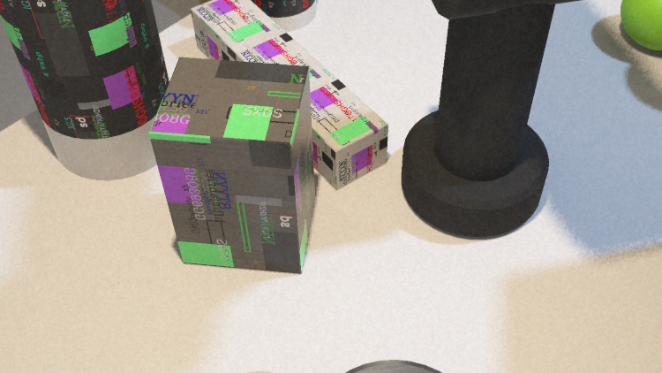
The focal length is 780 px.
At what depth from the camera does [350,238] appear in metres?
0.500

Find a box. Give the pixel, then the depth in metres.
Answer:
(237, 163), 0.412 metres

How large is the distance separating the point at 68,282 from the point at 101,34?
0.152 meters

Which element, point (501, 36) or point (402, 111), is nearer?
point (501, 36)

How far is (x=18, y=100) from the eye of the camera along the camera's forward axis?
1878 millimetres

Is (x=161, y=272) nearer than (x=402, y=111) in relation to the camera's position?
Yes

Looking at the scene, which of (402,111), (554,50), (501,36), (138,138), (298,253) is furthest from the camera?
(554,50)

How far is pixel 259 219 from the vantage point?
0.446 metres

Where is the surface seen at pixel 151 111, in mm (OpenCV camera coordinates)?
(-118, -49, 516)

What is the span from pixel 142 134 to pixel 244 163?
13.6cm

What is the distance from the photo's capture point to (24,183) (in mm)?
537

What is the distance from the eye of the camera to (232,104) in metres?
0.416

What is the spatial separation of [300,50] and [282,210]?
0.172 meters

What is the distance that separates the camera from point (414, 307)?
46.5cm

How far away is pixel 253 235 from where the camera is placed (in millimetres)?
458

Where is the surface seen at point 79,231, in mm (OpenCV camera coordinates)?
(-163, 29, 508)

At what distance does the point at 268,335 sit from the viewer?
45.4cm

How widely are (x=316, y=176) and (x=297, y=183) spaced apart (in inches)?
4.26
